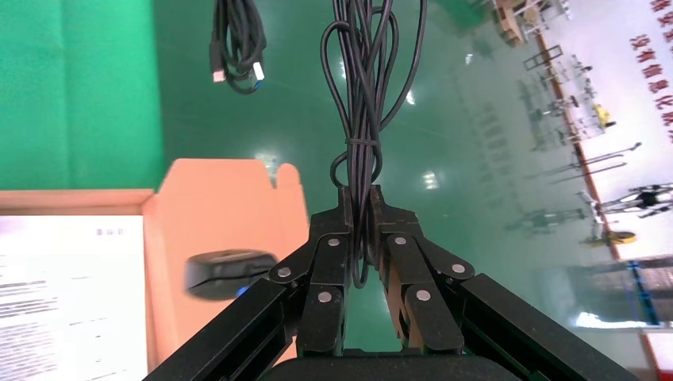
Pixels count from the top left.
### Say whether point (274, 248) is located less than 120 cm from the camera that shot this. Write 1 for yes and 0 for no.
1

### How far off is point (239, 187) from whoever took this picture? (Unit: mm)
about 524 mm

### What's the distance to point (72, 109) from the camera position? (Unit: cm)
about 44.8 cm

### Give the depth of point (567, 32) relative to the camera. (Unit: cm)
about 331.9 cm

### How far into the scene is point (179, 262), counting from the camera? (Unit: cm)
about 43.7 cm

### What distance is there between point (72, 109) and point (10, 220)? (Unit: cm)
about 15.9 cm

